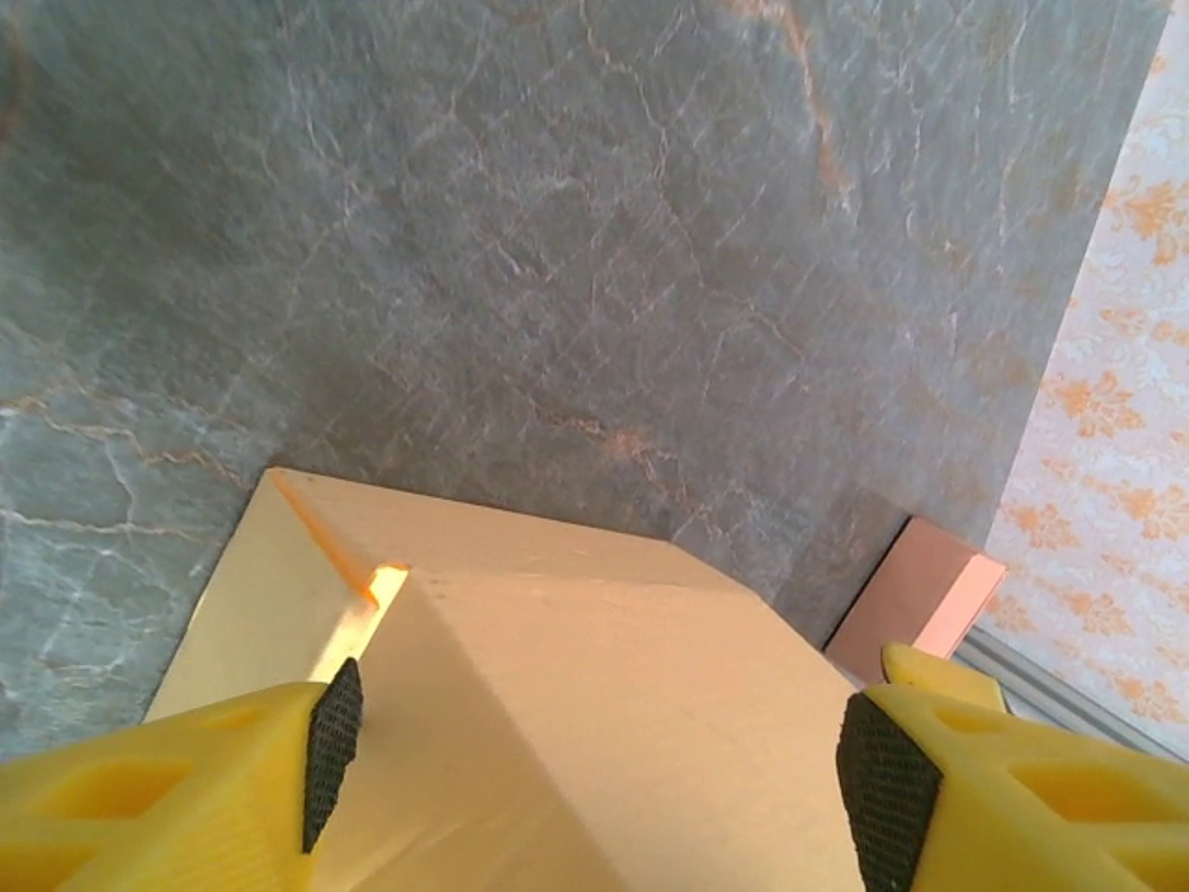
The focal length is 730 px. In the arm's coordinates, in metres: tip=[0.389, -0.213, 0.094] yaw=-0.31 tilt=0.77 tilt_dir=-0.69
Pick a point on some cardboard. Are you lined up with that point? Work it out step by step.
Cardboard: at (591, 716)
Where the gripper would land if it went straight down: (311, 428)
Gap right in the image ≈ 0.009 m
Gap up in the image ≈ -0.024 m
Image right, in the arm's axes = (cos(yaw), sin(yaw)) = (cos(-0.31), sin(-0.31)) = (0.952, -0.305)
Image up, in the arm's axes = (-sin(yaw), cos(yaw)) = (0.305, 0.952)
Move = gap right × image right + gap up × image up = 0.009 × (0.952, -0.305) + (-0.024) × (0.305, 0.952) = (0.001, -0.026) m
Target = tip + move = (0.389, -0.213) + (0.001, -0.026) = (0.390, -0.239) m
Distance to move = √(0.001² + (-0.026)²) = 0.026 m
Lined up (within 0.02 m)? 0.026 ≥ 0.02, so no
